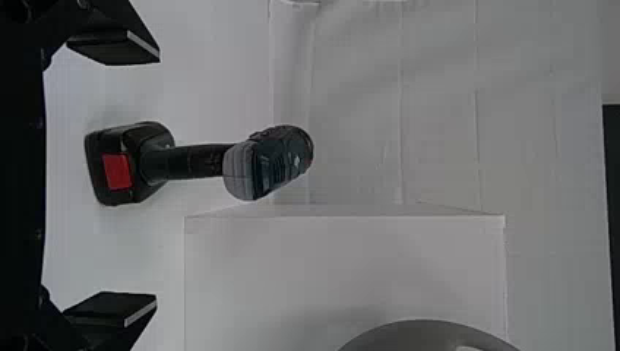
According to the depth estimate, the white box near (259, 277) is 40.2 centimeters from the camera.
